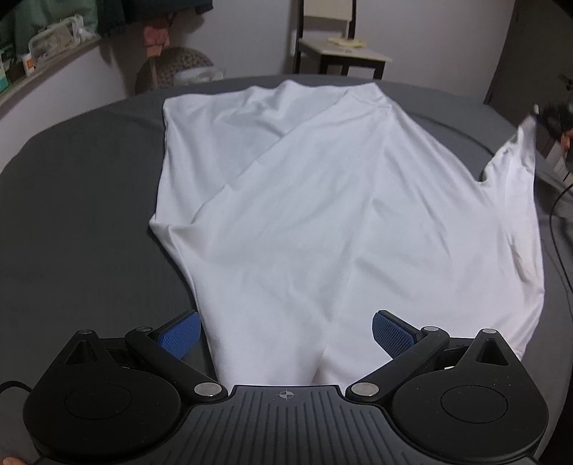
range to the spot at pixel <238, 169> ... 0.30 meters
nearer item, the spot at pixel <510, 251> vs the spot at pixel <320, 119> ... the spot at pixel <510, 251>
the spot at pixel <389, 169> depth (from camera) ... 0.32 meters
